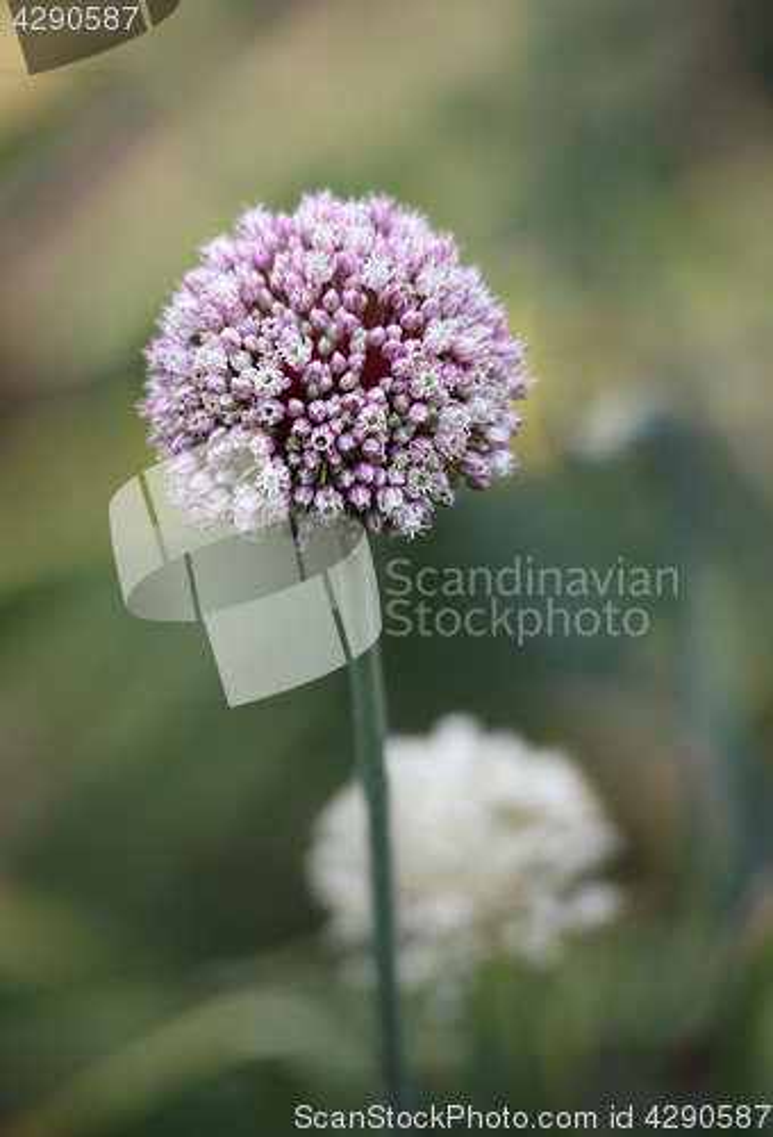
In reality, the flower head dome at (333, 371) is 7.3 centimetres wide.
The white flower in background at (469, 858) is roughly 8.5 centimetres across.
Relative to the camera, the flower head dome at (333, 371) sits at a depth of 18.4 centimetres.
